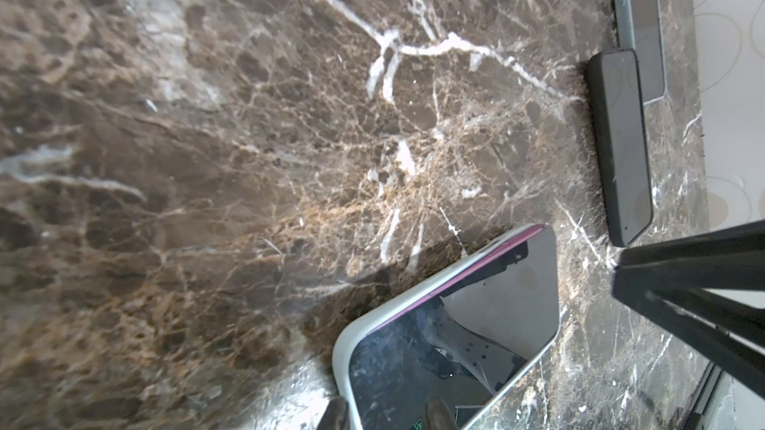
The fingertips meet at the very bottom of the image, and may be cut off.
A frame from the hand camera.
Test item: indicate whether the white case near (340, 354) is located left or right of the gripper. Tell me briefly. Hmm, left.
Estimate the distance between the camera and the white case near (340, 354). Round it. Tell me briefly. Maybe 12 cm.
